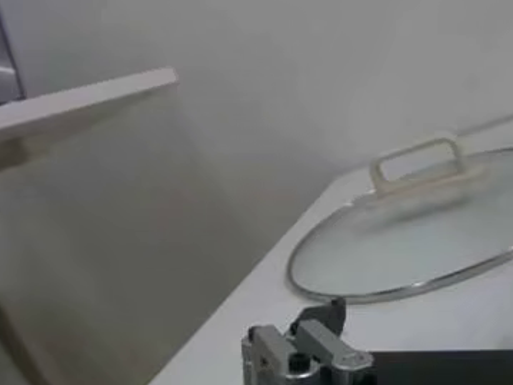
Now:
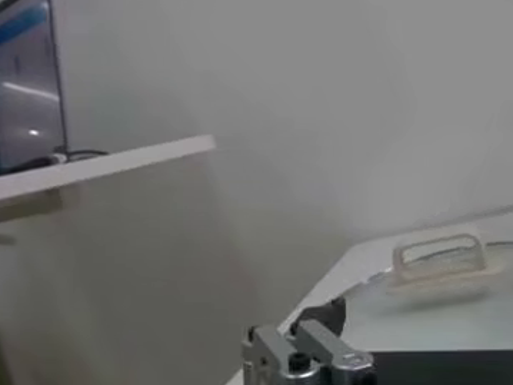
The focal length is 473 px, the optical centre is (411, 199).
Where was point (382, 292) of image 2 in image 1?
[364, 209]
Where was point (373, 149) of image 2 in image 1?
[347, 75]
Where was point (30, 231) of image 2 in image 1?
[10, 196]
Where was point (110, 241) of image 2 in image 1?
[93, 198]
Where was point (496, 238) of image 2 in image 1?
[478, 150]
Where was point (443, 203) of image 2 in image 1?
[424, 124]
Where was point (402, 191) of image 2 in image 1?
[381, 115]
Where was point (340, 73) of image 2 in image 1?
out of view
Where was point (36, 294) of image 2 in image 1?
[29, 258]
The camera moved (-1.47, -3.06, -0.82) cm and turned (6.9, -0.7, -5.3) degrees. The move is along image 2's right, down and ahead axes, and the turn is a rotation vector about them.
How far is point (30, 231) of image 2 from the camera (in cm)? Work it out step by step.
Same point in image 1: (10, 196)
Lens distortion: too large to triangulate
Depth by eye ≈ 91.3 cm
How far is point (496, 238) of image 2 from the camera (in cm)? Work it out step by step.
Same point in image 1: (478, 150)
Lens distortion: small
With the camera's turn undone = (478, 150) rotated by (-6.9, 0.7, 5.3) degrees = (485, 214)
Shift in y = 214 - 238 = -24 px
Pixels from centre = 214 - 199 = 15 px
Depth = (focal length · move down - pixels from centre · move ahead) / shift = (473 · (-3.06) - 15 · (-0.82)) / (-24) = (-1447.38 - (-12.3)) / (-24) = -1435.08 / (-24) = 59.8 cm
